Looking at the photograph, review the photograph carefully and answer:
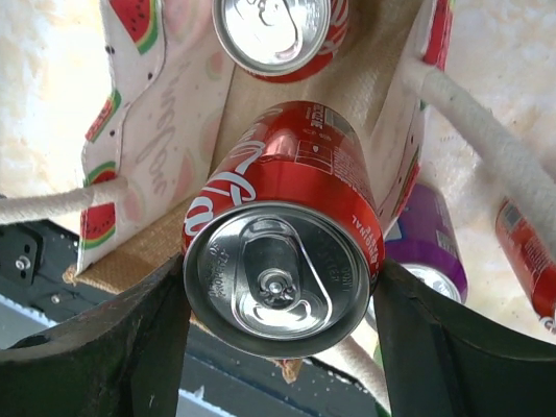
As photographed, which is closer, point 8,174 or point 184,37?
point 184,37

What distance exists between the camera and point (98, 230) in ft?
0.717

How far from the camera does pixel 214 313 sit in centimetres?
12.8

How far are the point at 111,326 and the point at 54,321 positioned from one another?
0.443 metres

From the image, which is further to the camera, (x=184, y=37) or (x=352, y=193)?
(x=184, y=37)

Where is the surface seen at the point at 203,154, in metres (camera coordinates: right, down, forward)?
(-0.057, -0.042, 0.320)

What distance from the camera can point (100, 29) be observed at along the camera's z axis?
0.324m

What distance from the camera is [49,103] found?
0.362m

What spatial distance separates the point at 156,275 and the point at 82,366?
0.054m

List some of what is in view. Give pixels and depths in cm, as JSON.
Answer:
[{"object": "Coca-Cola can", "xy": [280, 200], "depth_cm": 10.9}, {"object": "canvas bag", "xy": [139, 137], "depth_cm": 22.8}]

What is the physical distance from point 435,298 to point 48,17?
0.365 metres

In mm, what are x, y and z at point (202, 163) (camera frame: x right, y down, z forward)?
(-58, -36, 323)

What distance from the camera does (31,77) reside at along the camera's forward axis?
356 mm

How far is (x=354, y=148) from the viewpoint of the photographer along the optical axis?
0.156 metres

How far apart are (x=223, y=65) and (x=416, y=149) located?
7.00 inches

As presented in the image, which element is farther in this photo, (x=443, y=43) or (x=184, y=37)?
(x=184, y=37)

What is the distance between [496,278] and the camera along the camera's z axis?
12.68 inches

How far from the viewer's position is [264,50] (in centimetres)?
18.6
